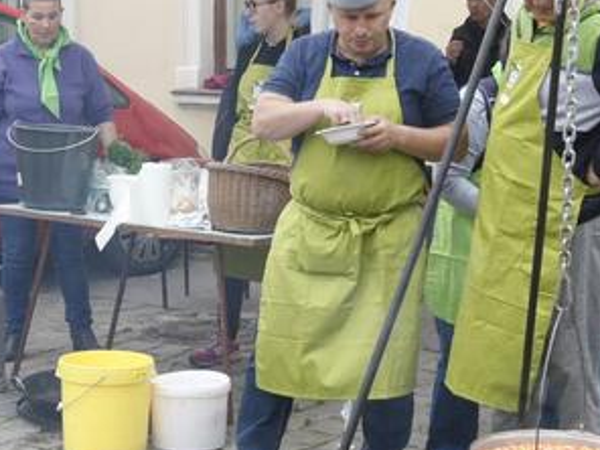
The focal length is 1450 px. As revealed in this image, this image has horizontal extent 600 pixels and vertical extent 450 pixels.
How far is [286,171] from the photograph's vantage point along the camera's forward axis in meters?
5.93

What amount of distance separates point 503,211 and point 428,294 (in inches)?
42.1

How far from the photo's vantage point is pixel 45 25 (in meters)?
6.64

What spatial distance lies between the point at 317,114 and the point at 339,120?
0.27 ft

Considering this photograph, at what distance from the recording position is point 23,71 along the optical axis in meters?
6.69

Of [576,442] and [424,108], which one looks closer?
[576,442]

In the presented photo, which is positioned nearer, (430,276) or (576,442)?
(576,442)

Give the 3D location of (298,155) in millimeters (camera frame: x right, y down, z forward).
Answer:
(-3, -227, 4714)

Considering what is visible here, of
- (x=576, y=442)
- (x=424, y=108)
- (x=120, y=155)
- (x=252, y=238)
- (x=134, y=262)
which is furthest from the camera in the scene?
(x=134, y=262)

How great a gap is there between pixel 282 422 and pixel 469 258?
867 millimetres

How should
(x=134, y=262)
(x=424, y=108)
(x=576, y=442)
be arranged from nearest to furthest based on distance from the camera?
(x=576, y=442), (x=424, y=108), (x=134, y=262)

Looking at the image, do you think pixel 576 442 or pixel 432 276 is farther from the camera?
pixel 432 276

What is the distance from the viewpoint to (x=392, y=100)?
15.1ft

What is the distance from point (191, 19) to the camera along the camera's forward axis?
1234 cm

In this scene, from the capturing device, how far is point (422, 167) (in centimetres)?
474

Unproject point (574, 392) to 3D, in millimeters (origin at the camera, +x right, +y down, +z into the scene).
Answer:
(893, 544, 4718)

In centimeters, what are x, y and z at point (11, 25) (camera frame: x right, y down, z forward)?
(-169, -117, 850)

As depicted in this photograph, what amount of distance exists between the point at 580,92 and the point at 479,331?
2.61ft

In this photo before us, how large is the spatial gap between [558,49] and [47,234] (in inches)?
138

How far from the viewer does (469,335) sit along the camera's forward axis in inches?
174

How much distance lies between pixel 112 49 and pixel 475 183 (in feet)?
26.6

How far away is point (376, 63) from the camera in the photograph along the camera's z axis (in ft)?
15.3

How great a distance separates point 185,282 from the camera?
8.98m
